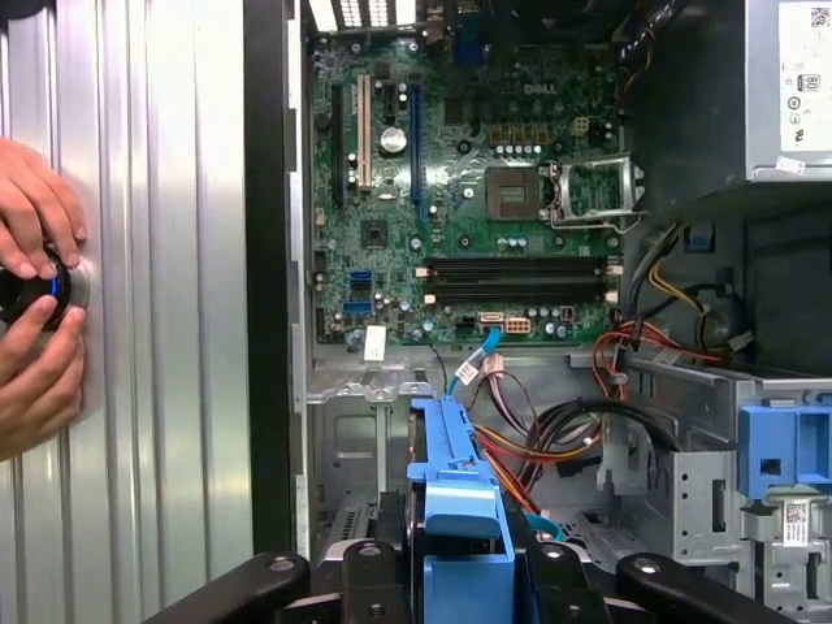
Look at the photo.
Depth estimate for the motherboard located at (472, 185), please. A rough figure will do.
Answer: Around 41 cm
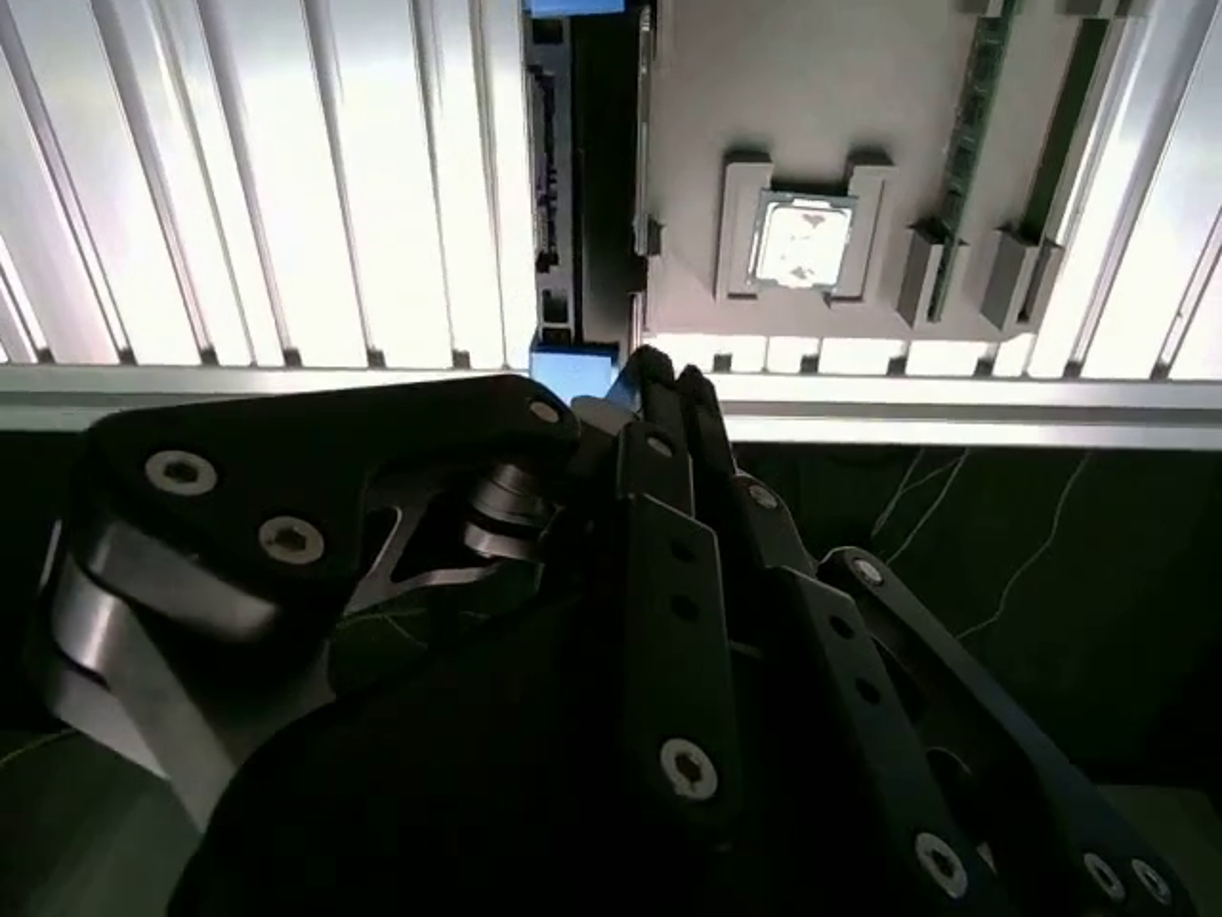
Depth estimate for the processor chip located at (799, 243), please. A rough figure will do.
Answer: Around 29 cm
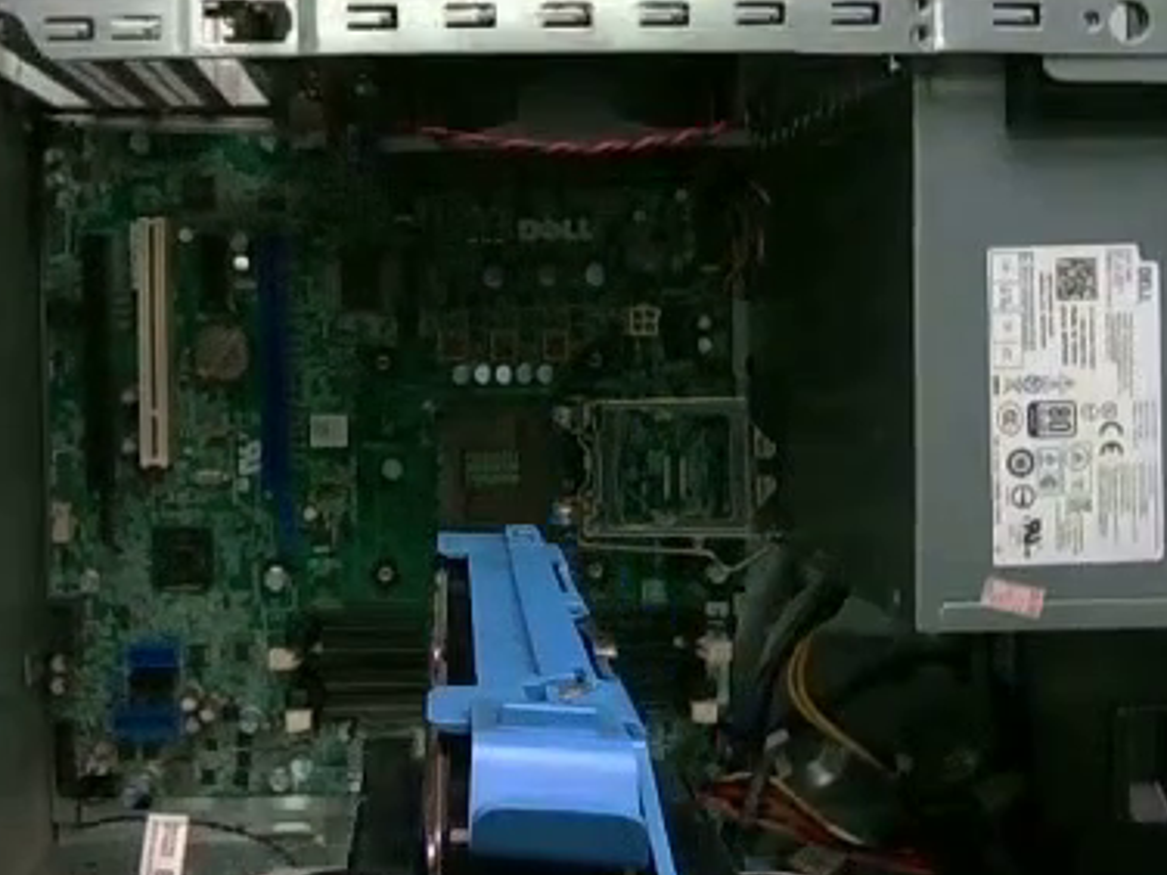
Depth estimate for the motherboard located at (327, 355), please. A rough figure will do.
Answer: Around 43 cm
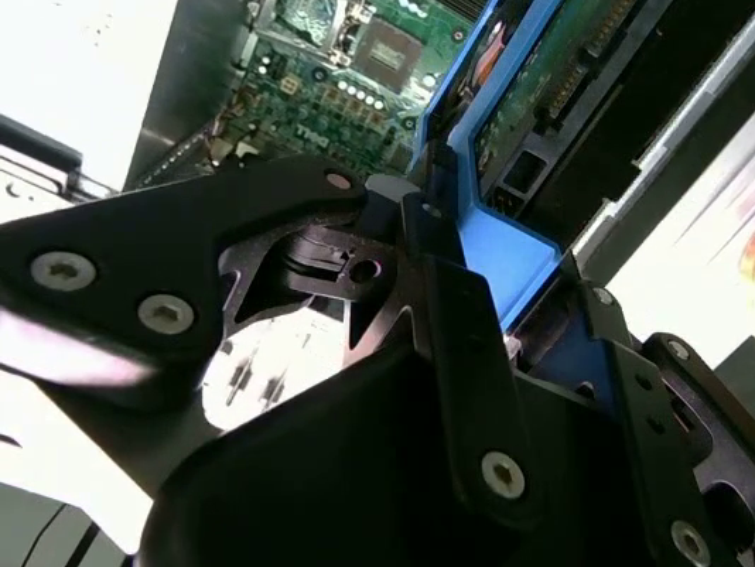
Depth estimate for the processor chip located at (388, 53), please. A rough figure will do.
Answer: Around 40 cm
